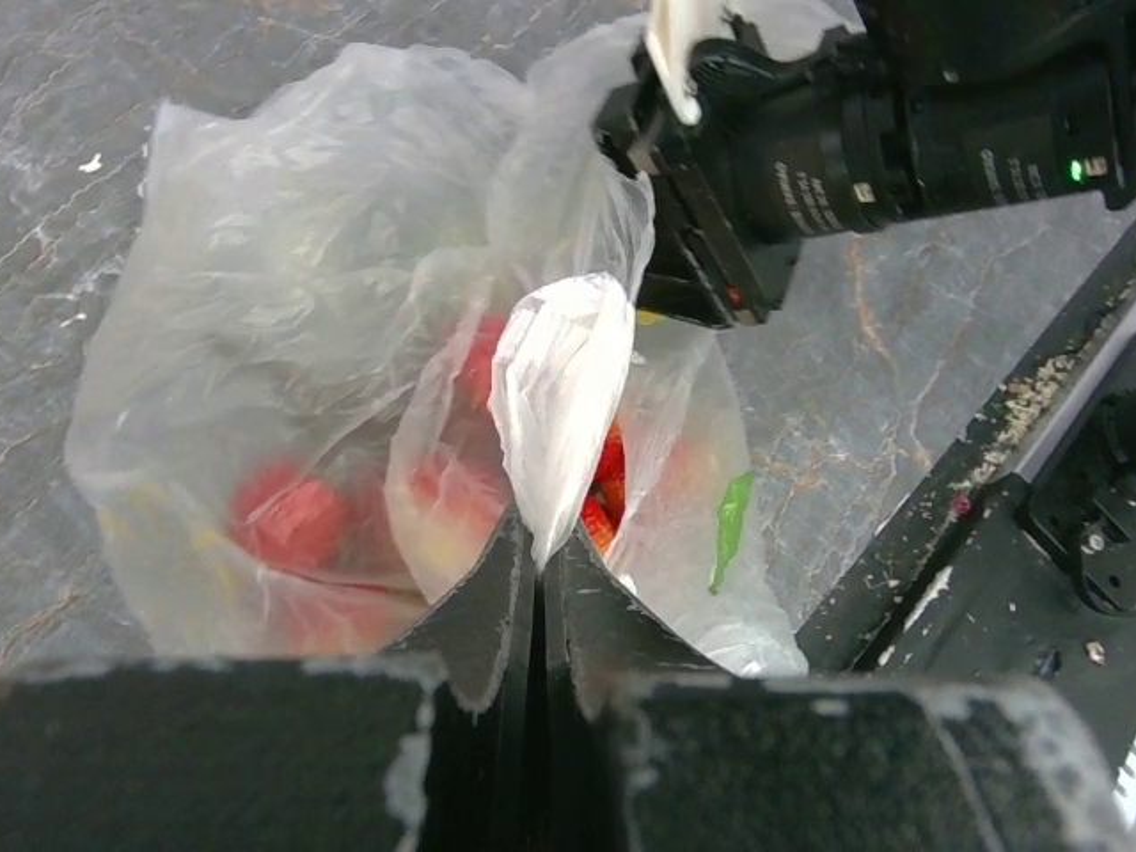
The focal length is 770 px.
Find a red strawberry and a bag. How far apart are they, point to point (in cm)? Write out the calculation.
Red strawberry: pixel (288, 510), depth ≈ 29.0 cm
Bag: pixel (293, 457), depth ≈ 30.0 cm
Difference across the image ≈ 2.0 cm
Depth difference = 30.0 − 29.0 = 1.0 cm
Total distance = √(difference across the image² + depth difference²) = √(2.0² + 1.0²) = 2.2 cm
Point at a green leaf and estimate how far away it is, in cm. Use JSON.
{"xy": [737, 492], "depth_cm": 34.4}
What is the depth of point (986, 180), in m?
0.213
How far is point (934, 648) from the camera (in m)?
0.343
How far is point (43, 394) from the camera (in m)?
0.285
